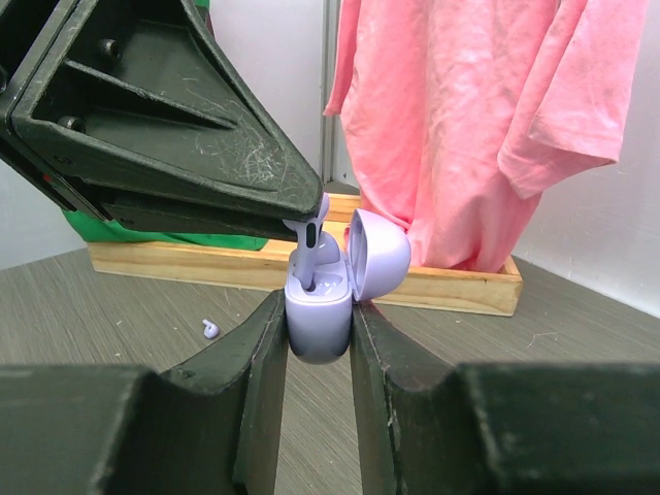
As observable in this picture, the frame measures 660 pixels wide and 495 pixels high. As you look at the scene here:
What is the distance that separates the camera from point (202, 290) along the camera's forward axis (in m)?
0.533

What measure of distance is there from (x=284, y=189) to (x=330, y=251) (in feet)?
0.092

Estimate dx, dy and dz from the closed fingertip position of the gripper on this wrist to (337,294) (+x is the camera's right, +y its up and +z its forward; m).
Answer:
(0.006, 0.006, -0.033)

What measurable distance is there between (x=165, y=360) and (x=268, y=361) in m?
0.373

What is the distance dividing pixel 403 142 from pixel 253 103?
508 mm

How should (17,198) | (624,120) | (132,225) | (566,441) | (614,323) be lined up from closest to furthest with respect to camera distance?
(566,441)
(132,225)
(624,120)
(614,323)
(17,198)

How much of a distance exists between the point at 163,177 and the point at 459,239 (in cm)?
42.4

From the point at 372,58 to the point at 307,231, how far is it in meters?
0.507

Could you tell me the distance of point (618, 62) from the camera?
30.1 centimetres

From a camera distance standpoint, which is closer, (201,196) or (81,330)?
(201,196)

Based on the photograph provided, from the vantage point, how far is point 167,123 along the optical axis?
0.118 m

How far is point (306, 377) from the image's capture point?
0.408 m

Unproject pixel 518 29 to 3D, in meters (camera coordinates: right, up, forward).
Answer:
(0.180, 0.207, 0.373)

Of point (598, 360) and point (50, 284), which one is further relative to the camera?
point (50, 284)

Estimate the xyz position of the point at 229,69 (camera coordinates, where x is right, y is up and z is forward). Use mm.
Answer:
(-29, 57, 125)

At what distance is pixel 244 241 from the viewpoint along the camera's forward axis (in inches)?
23.86

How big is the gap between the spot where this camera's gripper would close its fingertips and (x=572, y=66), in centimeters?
28.5

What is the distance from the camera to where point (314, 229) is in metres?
0.121

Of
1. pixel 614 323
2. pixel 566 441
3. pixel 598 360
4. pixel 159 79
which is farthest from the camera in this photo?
pixel 614 323

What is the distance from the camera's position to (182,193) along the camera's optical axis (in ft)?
0.376

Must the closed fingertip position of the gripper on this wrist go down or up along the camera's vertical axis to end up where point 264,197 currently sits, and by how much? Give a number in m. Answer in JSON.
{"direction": "up", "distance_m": 0.033}

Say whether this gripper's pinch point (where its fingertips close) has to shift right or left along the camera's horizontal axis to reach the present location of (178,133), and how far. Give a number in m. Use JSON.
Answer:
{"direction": "left", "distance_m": 0.040}

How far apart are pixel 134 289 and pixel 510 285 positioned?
0.475 metres

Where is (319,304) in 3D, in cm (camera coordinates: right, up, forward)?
(-0.1, -1.5, 11.3)

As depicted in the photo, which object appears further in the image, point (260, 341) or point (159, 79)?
point (159, 79)

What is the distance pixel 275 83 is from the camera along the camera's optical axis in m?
0.796

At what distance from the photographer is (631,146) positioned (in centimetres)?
50.6
